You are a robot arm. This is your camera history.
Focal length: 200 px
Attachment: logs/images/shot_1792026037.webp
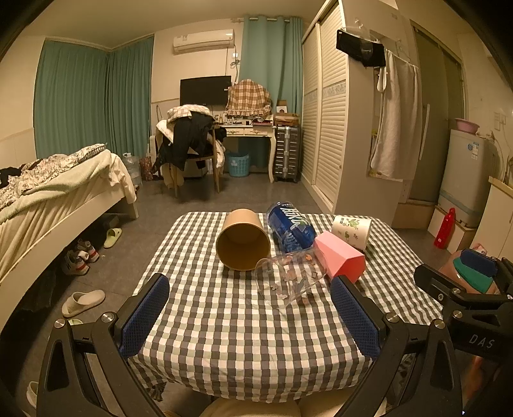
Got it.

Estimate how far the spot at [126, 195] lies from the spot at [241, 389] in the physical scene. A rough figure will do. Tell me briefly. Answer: 160 cm
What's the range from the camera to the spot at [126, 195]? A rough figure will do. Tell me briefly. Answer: Maybe 136 cm.
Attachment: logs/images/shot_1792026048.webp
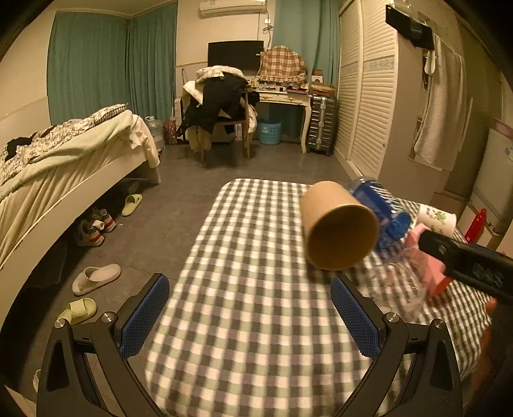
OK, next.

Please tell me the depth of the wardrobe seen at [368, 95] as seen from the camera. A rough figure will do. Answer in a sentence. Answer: The depth is 123 cm.
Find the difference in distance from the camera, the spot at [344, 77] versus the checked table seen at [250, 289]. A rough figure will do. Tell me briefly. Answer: Looks like 148 cm.
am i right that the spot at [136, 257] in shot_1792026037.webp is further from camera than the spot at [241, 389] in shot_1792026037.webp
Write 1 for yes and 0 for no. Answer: 1
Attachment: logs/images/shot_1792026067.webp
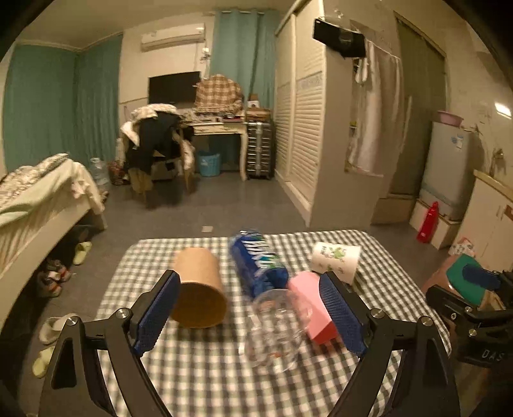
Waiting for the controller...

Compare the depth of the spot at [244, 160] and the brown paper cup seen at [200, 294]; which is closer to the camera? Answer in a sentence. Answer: The brown paper cup seen at [200, 294] is nearer.
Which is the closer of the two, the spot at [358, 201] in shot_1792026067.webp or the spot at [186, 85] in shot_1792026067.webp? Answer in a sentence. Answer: The spot at [358, 201] in shot_1792026067.webp is nearer.
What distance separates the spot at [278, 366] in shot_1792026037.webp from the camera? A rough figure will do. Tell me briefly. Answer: Roughly 18 cm from the viewpoint.
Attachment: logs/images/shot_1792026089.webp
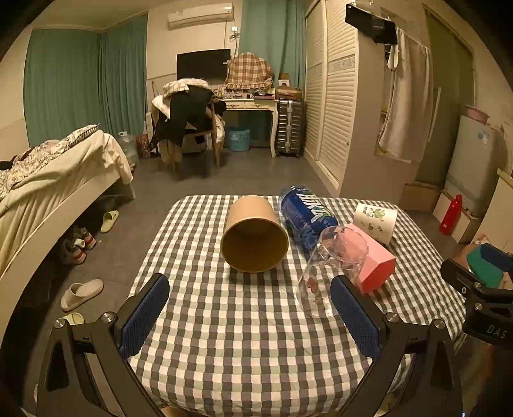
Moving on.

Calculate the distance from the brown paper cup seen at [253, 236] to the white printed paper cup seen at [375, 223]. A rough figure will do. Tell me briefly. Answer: Approximately 22 cm.
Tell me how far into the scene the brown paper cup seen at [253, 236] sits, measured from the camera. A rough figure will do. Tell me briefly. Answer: 32 cm from the camera.
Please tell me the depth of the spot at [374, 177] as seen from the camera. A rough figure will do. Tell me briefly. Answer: Roughly 123 cm.
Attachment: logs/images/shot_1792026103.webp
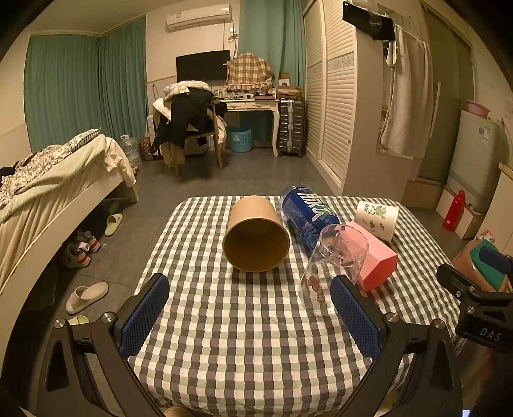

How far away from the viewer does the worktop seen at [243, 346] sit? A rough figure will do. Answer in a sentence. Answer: The camera is 18 cm from the worktop seen at [243, 346].
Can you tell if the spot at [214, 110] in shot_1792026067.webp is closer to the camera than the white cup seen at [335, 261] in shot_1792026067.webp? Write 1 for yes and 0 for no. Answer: 0
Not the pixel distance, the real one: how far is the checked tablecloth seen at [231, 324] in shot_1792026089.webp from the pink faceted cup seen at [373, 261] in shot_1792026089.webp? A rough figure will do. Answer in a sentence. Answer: It comes to 19 cm.
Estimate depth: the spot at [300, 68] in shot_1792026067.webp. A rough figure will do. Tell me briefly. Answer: 139 cm.
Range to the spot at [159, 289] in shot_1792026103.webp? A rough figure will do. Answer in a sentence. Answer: Its depth is about 9 cm.
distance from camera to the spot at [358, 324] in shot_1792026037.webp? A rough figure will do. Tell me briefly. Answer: About 7 cm from the camera.
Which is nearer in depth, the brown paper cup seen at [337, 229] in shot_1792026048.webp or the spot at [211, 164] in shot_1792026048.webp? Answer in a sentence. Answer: The brown paper cup seen at [337, 229] in shot_1792026048.webp is in front.
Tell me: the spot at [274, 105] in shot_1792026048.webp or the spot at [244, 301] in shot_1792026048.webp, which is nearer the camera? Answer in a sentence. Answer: The spot at [244, 301] in shot_1792026048.webp sits closer.
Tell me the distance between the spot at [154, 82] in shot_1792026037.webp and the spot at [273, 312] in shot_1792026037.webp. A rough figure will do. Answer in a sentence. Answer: I'd say 343 cm.
